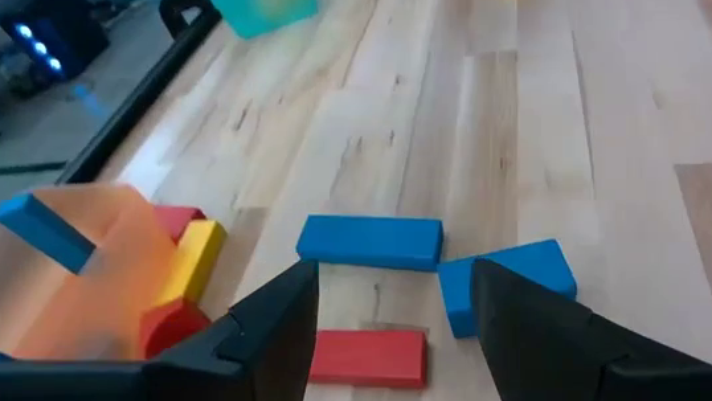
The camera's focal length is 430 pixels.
Q1. How much depth separates the spot at pixel <254, 320> from the spot at pixel <320, 155>? Use centimetres.
A1. Depth difference is 28cm.

Q2. When you look at this picture and think about how far things are from the camera, which would you say is nearer, the spot at pixel <627, 180> or the spot at pixel <195, 208>?
A2. Going with the spot at pixel <627, 180>.

Q3. How far away from the viewer does the spot at pixel <49, 123> sit? Use centimetres.
A3. 284cm or so.

Q4. Compute the depth of the spot at pixel <72, 95> in camera coordinates. Use centimetres.
A4. The camera is 305cm from the spot at pixel <72, 95>.

Q5. How far is the spot at pixel <346, 179> from me, looking through this camera? Use centimetres.
A5. Roughly 33cm from the viewpoint.

Q6. what is distance between the spot at pixel <627, 180> and the spot at pixel <49, 123>
Use centimetres.
A6. Straight line: 344cm.

